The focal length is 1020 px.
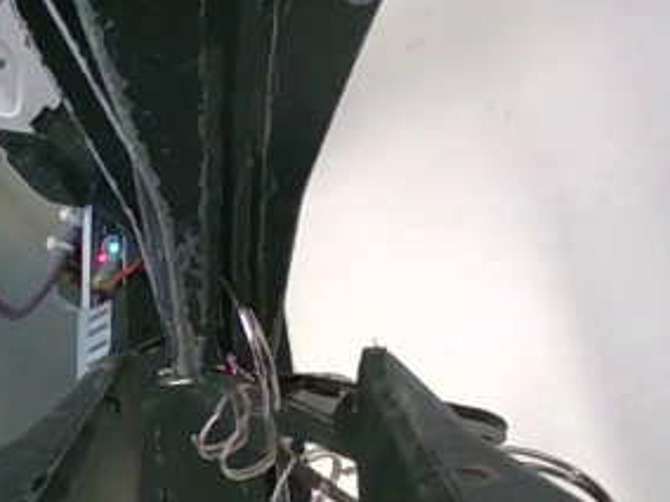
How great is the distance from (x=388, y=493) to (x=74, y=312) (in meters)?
0.559

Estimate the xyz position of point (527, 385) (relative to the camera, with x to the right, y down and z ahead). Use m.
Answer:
(0.081, 0.058, 0.444)

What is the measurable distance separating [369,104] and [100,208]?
18.4cm

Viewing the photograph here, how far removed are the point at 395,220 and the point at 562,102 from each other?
10.2cm

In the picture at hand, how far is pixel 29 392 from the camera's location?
2.070 feet

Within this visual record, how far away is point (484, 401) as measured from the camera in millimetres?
452

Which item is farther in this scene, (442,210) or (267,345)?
(442,210)

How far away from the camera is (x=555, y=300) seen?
1.500 ft

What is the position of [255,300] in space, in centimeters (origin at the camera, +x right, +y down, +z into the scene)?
(-1.3, 0.8, 16.8)

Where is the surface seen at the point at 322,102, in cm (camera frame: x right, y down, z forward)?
(-0.2, -2.1, 14.8)

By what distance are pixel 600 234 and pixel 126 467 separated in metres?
0.367

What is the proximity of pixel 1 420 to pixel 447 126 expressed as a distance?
0.334 metres

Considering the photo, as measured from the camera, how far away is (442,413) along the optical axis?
117 millimetres

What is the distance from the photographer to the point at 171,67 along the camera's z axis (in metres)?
0.135

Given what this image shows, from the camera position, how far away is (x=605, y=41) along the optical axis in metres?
0.514

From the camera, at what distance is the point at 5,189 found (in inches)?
30.21

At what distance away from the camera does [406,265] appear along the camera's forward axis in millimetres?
515

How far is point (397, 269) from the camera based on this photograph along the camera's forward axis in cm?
51.7

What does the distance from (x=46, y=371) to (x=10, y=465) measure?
55.8 centimetres
